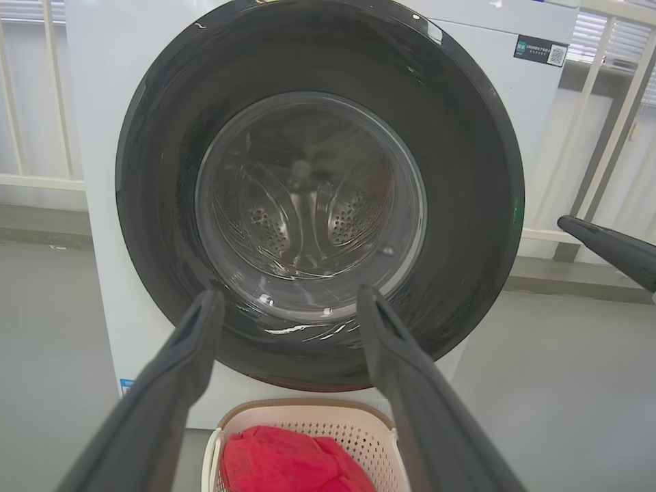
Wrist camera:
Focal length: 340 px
**Question:** Which is farther out, point <523, 297> or point <595, 466>?
[A] point <595, 466> [B] point <523, 297>
**Answer:** [B] point <523, 297>

**Question:** How much distance separates the camera from point <46, 341>?
[A] 68.7 cm [B] 96.3 cm [C] 134.9 cm [D] 49.0 cm
**Answer:** [A] 68.7 cm

**Question:** What depth does the camera see point <643, 61> at?
[A] 58.4 cm [B] 272.5 cm [C] 27.1 cm [D] 126.2 cm
**Answer:** [D] 126.2 cm

**Question:** If I'm looking through this camera, how far away is point <296, 182>?
[A] 104.8 cm [B] 226.2 cm [C] 48.5 cm [D] 22.5 cm
**Answer:** [C] 48.5 cm

**Question:** What's nearer the camera in this picture, point <320, 153> or point <593, 188>?
[A] point <320, 153> [B] point <593, 188>
**Answer:** [A] point <320, 153>

**Question:** How long would a straight line from point <46, 341> to point <320, 153> be?
[A] 30.4 cm [B] 75.3 cm [C] 47.9 cm [D] 19.3 cm
**Answer:** [B] 75.3 cm

